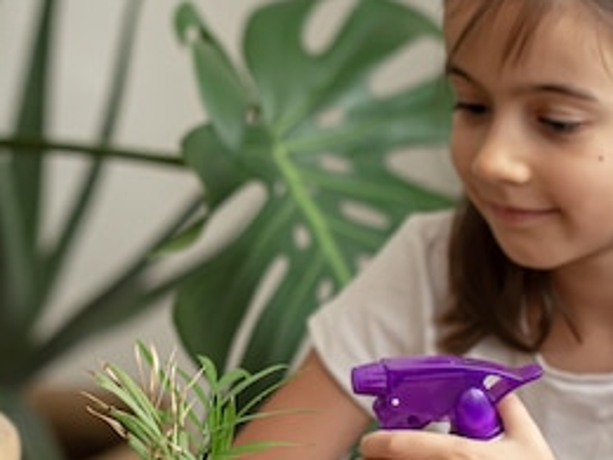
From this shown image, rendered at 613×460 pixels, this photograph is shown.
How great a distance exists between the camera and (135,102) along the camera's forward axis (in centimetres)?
302

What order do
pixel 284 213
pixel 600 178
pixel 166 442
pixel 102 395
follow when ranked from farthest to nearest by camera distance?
pixel 102 395 → pixel 284 213 → pixel 600 178 → pixel 166 442

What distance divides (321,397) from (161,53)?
5.04 feet

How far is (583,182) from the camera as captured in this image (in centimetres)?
137

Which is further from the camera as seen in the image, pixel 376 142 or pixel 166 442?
pixel 376 142

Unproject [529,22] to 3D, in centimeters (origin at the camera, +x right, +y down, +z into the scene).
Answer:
(16, -15, 136)

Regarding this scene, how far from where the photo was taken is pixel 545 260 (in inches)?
55.8

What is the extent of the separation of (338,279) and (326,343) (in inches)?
8.9

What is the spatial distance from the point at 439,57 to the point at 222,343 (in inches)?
52.1

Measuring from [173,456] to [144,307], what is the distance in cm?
142

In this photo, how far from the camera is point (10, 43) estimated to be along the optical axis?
117 inches

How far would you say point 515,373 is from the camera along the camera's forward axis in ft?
3.60

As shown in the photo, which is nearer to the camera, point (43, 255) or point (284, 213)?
point (284, 213)

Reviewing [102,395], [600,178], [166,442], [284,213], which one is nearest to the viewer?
[166,442]

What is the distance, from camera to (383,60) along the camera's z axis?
1.95 m

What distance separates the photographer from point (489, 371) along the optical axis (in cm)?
109

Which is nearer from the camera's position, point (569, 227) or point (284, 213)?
point (569, 227)

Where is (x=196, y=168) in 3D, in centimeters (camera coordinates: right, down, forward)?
(-10, -5, 168)

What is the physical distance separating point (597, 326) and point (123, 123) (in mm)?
1589

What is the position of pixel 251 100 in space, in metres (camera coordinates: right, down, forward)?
(-0.05, -0.13, 1.86)

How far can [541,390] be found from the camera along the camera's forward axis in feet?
5.02

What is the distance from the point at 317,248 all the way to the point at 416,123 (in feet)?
0.70

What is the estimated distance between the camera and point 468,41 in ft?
4.56
